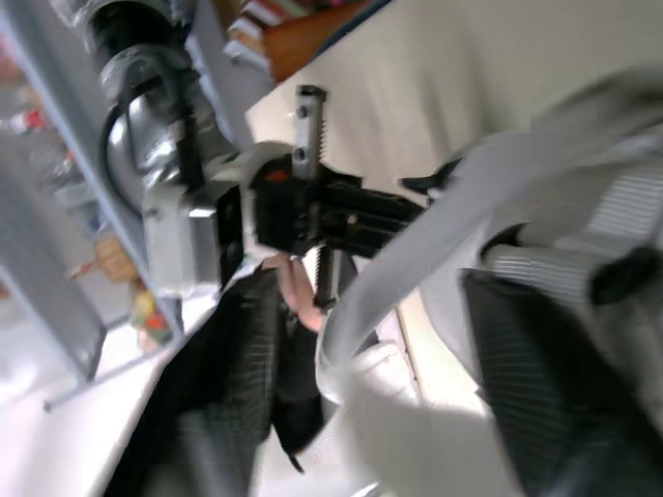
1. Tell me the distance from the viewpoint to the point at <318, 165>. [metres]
0.196
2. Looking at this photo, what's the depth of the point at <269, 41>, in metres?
0.876
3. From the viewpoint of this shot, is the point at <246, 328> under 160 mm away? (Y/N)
Y
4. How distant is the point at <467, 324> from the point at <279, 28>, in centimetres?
93.6
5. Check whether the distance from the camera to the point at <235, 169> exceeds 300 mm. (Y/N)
N
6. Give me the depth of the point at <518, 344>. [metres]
0.072
